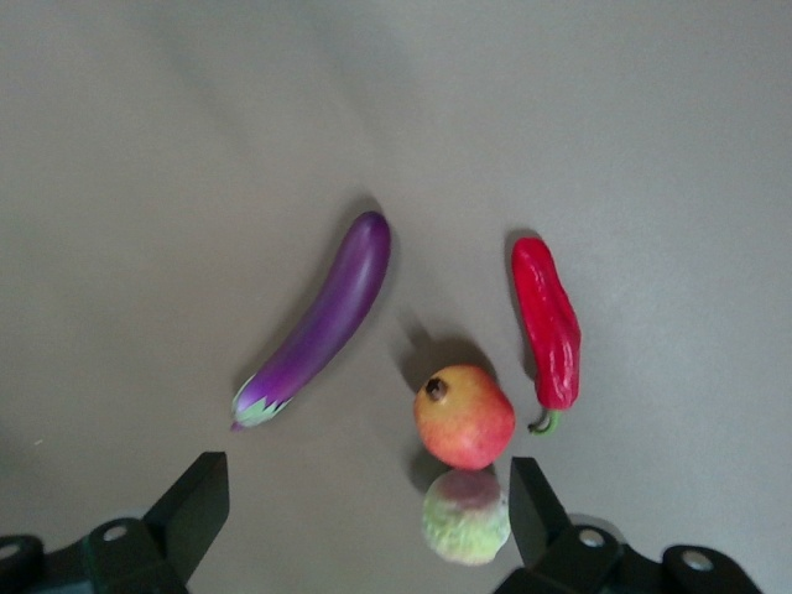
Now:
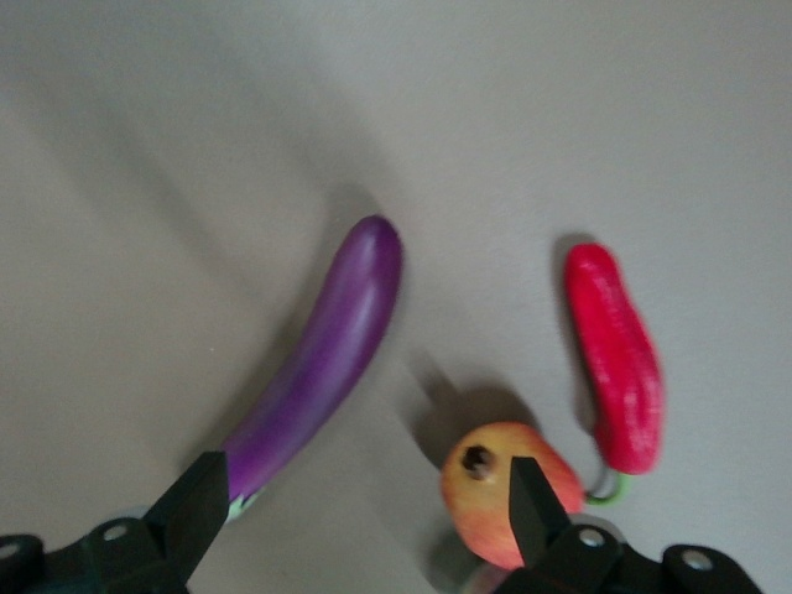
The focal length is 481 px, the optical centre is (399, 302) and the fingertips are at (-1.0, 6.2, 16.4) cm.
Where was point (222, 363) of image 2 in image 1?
[264, 308]
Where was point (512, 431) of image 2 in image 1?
[468, 371]
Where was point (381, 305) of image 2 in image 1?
[375, 274]
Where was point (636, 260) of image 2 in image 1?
[566, 249]
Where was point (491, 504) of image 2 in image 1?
[443, 418]
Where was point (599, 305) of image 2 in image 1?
[532, 284]
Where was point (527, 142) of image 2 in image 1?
[488, 161]
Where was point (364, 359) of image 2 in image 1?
[362, 312]
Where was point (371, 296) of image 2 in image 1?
[367, 268]
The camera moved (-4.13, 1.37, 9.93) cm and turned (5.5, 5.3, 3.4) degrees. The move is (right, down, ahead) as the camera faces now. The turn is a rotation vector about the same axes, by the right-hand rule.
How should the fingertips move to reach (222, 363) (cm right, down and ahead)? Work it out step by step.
Same point in image 1: (264, 308)
Lens distortion: small
Corrected for the turn = (264, 308) rotated by (-5.5, -5.3, -3.4) degrees = (215, 365)
Parallax in x = 215 - 222 = -7 px, too small to triangulate
Estimated depth: about 29.1 cm
Right of the camera = (x - centre x) * depth / focal length = (222 - 399) * 29.1 / 481 = -10.7 cm
Down from the camera = (y - centre y) * depth / focal length = (363 - 302) * 29.1 / 481 = 3.7 cm
Offset = (right, down, depth) - fingertips = (-10.7, 3.7, 29.1) - (-1.0, 6.2, 16.4) = (-9.7, -2.5, 12.7) cm
Between the fingers? no
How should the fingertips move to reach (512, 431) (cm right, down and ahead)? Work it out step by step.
Same point in image 1: (468, 371)
Lens distortion: small
Corrected for the turn = (468, 371) rotated by (-5.5, -5.3, -3.4) degrees = (429, 415)
Parallax in x = 429 - 512 = -83 px
Pixels from centre = 429 - 399 = 30 px
Depth = (focal length * move right - pixels from centre * move ahead) / parallax = (481 * (-4.13) - 30 * 9.93) / (-83) = (-1986.53 - 297.9) / (-83) = -2284.43 / (-83) = 27.5 cm
Right of the camera = (x - centre x) * depth / focal length = (512 - 399) * 27.5 / 481 = 6.5 cm
Down from the camera = (y - centre y) * depth / focal length = (431 - 302) * 27.5 / 481 = 7.4 cm
Offset = (right, down, depth) - fingertips = (6.5, 7.4, 27.5) - (-1.0, 6.2, 16.4) = (7.5, 1.2, 11.1) cm
Between the fingers? no
